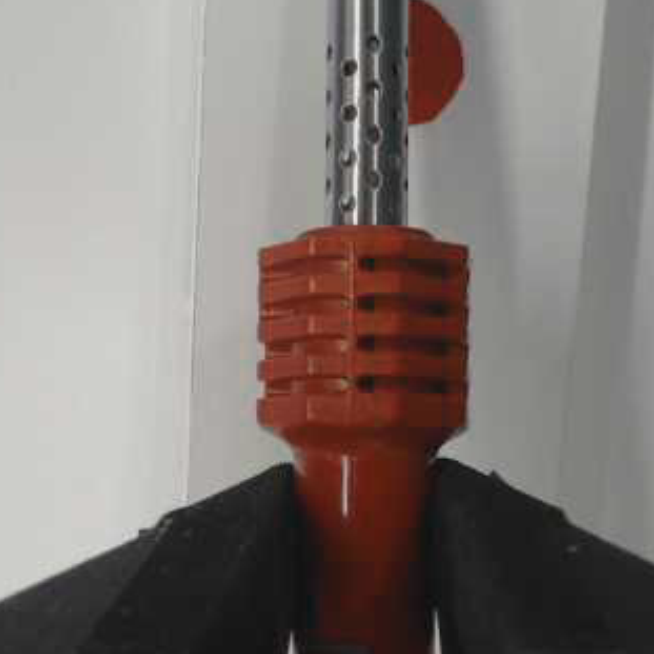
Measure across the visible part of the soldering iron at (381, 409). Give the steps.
Physical size ~ 2.3 cm
Edges: (259, 408), (465, 411)
Size in pixels = sqrt((465 - 259)**2 + (411 - 408)**2) = 206 px
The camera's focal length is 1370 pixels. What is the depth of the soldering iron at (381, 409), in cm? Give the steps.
Distance = focal length * physical size / size in pixels = 1370 * 2.3 / 206 = 15.3 cm
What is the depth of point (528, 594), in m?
0.10
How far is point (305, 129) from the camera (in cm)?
20.2
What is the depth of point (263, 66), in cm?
20.1
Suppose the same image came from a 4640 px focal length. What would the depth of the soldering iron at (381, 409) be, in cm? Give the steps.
Distance = focal length * physical size / size in pixels = 4640 * 2.3 / 206 = 51.8 cm
